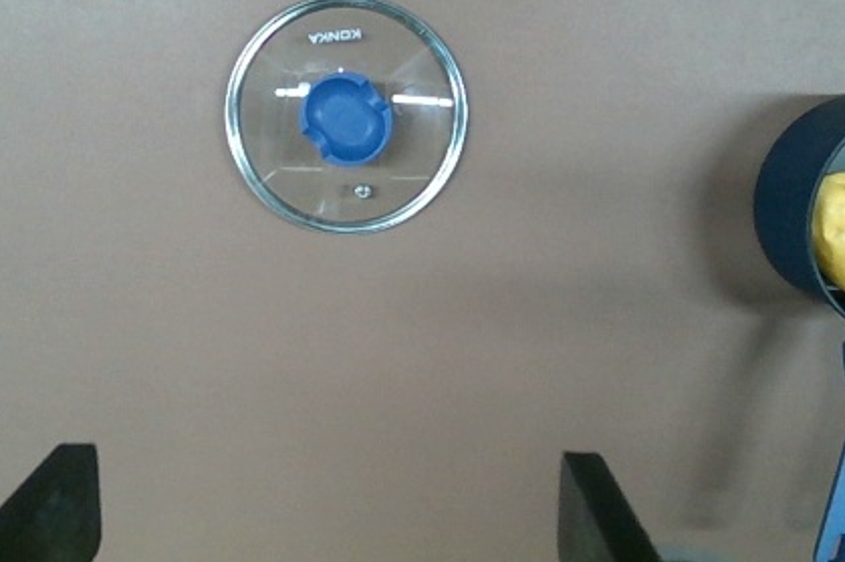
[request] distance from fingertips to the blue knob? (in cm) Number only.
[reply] 36.5
